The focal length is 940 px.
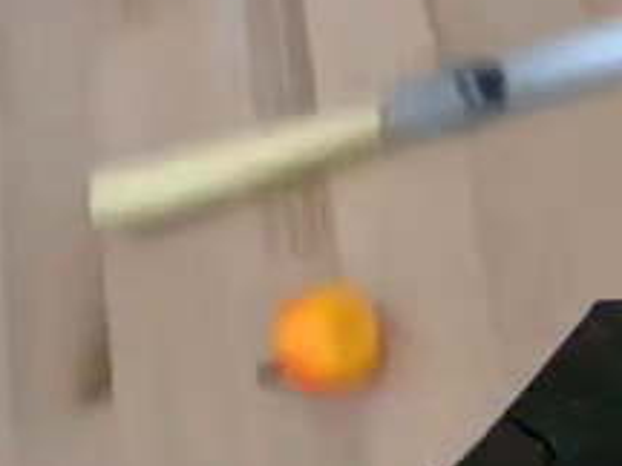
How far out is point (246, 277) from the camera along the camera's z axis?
32.3 cm

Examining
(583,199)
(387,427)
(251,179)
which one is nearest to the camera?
(583,199)

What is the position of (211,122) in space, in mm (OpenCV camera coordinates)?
(-33, -39, 340)

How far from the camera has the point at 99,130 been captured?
14.56 inches

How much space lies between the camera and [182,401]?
0.330 metres

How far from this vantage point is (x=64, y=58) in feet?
1.266

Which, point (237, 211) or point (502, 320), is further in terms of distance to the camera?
point (237, 211)

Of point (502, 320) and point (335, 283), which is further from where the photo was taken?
point (335, 283)

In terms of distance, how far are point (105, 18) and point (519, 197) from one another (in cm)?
18.8

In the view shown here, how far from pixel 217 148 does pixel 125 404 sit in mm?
94

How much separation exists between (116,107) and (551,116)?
17.2 centimetres

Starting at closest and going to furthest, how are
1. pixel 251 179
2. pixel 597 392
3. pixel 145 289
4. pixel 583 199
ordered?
pixel 597 392 → pixel 583 199 → pixel 251 179 → pixel 145 289

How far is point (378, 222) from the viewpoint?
29.6 centimetres

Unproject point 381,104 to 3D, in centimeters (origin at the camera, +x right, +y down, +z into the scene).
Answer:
(2.3, -4.0, 29.4)

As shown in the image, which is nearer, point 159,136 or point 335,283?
point 335,283

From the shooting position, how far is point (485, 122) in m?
0.280

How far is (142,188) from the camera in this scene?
1.103ft

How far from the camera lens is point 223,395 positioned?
32.1cm

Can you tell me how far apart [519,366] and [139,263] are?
0.148 meters

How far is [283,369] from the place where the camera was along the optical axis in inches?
11.02

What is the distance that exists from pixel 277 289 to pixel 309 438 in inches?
1.93

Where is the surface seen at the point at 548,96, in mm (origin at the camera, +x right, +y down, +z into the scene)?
(70, -41, 269)
